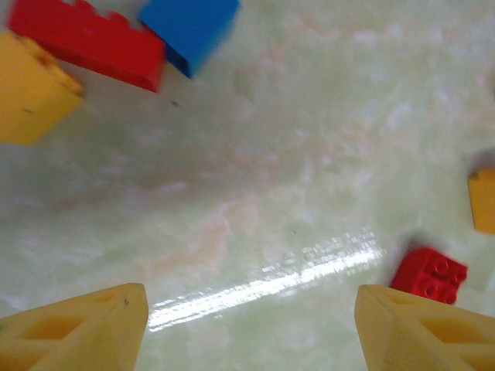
### To nest the yellow brick at 39,94 onto the blue brick at 191,26, which horizontal direction must the yellow brick at 39,94 move as the camera sees it: left or right?
right

### If I'm facing the camera, should I look to my right or left of the blue brick at 191,26 to find the yellow brick at 39,94?
right

